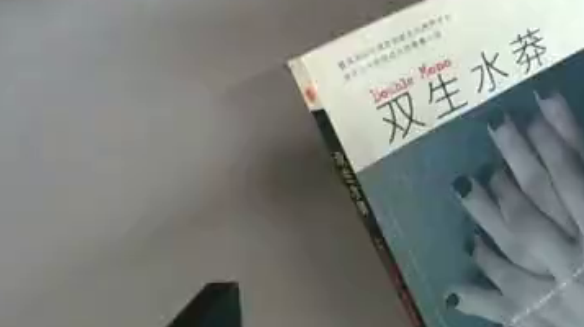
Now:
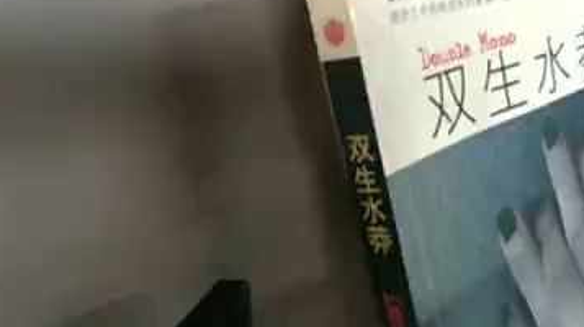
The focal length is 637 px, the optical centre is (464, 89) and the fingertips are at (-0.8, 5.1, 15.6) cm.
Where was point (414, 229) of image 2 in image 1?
[383, 201]
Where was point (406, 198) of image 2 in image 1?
[373, 183]
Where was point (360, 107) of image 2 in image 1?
[333, 135]
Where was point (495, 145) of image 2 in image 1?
[444, 137]
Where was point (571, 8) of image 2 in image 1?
[503, 25]
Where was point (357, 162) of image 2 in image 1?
[340, 165]
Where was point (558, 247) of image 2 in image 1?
[514, 195]
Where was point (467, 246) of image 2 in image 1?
[428, 205]
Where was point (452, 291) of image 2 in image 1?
[419, 234]
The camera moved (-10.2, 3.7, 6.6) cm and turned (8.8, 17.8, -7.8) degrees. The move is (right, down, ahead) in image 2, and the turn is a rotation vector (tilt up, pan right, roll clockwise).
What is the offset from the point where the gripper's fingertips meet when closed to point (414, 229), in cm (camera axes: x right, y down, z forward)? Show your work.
In image 1: (383, 201)
Lens distortion: small
With the camera's turn undone = (383, 201) rotated by (-8.8, -17.8, 7.8) degrees = (134, 294)
Disparity in x = 134 − 414 = -280 px
Pixels from centre = 134 − 464 = -330 px
Depth = (focal length × move right − pixels from centre × move ahead) / disparity = (637 × (-10.2) − (-330) × 6.6) / (-280) = (-6497.4 − (-2178)) / (-280) = -4319.4 / (-280) = 15.4 cm
Right of the camera = (x − centre x) × depth / focal length = (414 − 464) × 15.4 / 637 = -1.2 cm
Down from the camera = (y − centre y) × depth / focal length = (229 − 89) × 15.4 / 637 = 3.4 cm
Offset = (right, down, depth) − fingertips = (-1.2, 3.4, 15.4) − (-0.8, 5.1, 15.6) = (-0.4, -1.7, -0.2) cm
Would the fingertips close on that exact spot? maybe
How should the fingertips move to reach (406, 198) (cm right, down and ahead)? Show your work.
In image 1: (373, 183)
Lens distortion: small
With the camera's turn undone = (373, 183) rotated by (-8.8, -17.8, 7.8) degrees = (125, 272)
Disparity in x = 125 − 406 = -281 px
Pixels from centre = 125 − 464 = -339 px
Depth = (focal length × move right − pixels from centre × move ahead) / disparity = (637 × (-10.2) − (-339) × 6.6) / (-281) = (-6497.4 − (-2237.4)) / (-281) = -4260 / (-281) = 15.2 cm
Right of the camera = (x − centre x) × depth / focal length = (406 − 464) × 15.2 / 637 = -1.4 cm
Down from the camera = (y − centre y) × depth / focal length = (198 − 89) × 15.2 / 637 = 2.6 cm
Offset = (right, down, depth) − fingertips = (-1.4, 2.6, 15.2) − (-0.8, 5.1, 15.6) = (-0.6, -2.5, -0.4) cm
Would the fingertips close on that exact spot? no
